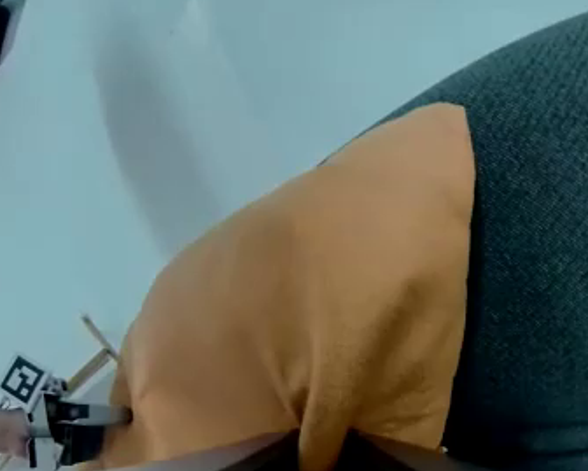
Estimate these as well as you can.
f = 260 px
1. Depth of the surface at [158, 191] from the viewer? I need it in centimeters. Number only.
49.2
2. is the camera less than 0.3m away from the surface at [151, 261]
No
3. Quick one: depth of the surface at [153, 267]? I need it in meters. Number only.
0.622
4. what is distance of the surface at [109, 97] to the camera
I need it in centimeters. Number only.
45.2
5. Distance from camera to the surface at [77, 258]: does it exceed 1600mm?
No
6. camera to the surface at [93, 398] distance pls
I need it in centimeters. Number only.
75.2
